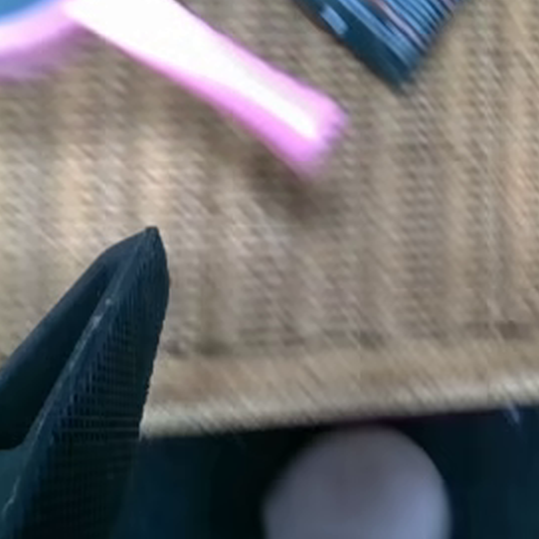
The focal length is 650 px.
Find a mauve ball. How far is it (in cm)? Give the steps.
Position in the image: (357, 500)
Edge pixels: (265, 522), (448, 517)
Span in pixels = √((448 − 265)² + (522 − 517)²) = 183 px
Physical span ≈ 6.7 cm
Depth = focal length × physical span / span in pixels = 650 × 6.7 / 183 = 23.8 cm
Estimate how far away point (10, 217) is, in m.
0.21
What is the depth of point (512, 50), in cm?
26.9
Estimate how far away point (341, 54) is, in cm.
24.7
